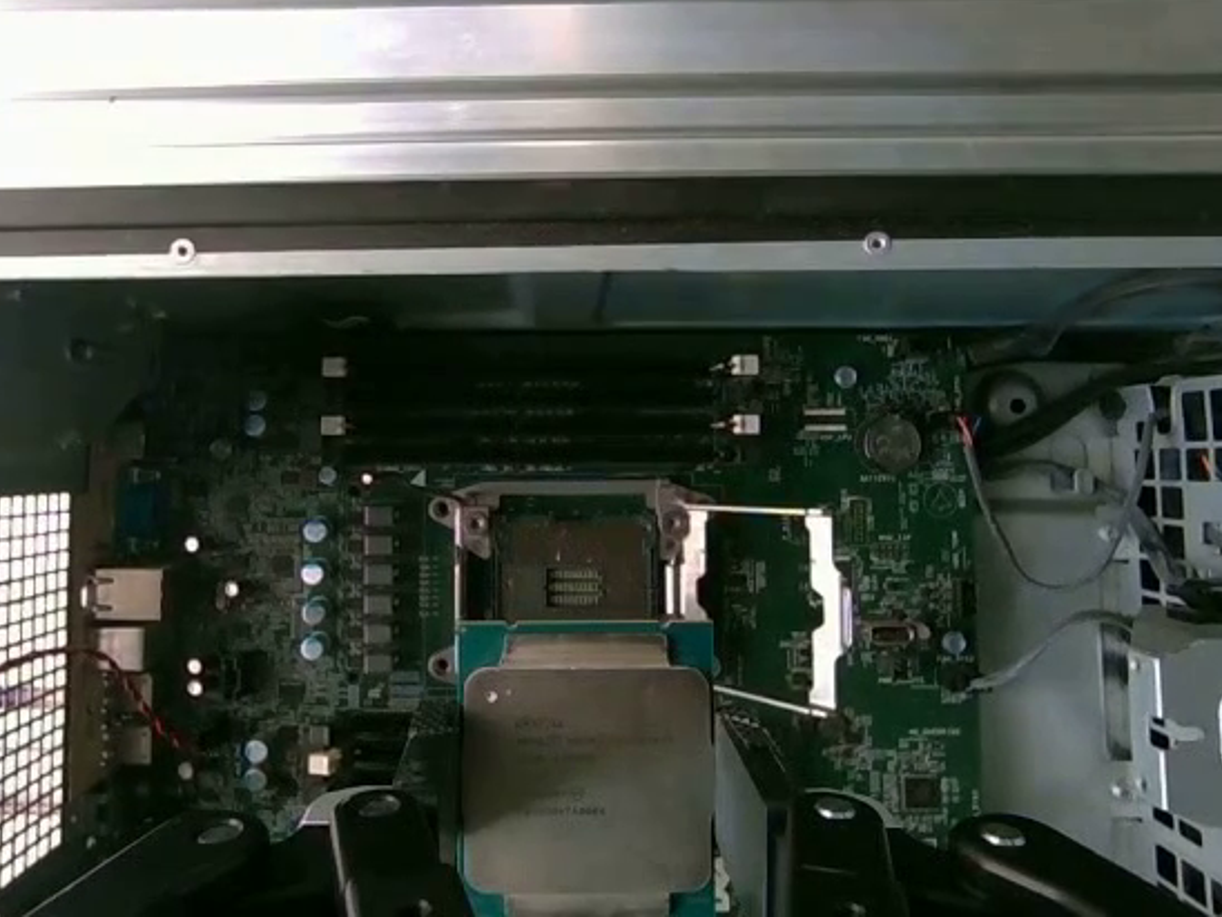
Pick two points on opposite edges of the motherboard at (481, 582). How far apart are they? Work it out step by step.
Actual size ≈ 28.3 cm
Edge pixels: (165, 581), (972, 586)
Apparent size = √((972 - 165)² + (586 - 581)²) = 807 px
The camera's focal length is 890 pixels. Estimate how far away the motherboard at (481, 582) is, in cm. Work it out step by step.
Distance = focal length · actual size / apparent size = 890 · 28.3 / 807 = 31.2 cm
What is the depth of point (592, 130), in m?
0.342
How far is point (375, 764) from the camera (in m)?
0.306
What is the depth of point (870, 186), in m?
0.172
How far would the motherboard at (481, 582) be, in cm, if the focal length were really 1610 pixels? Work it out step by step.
Distance = focal length · actual size / apparent size = 1610 · 28.3 / 807 = 56.5 cm
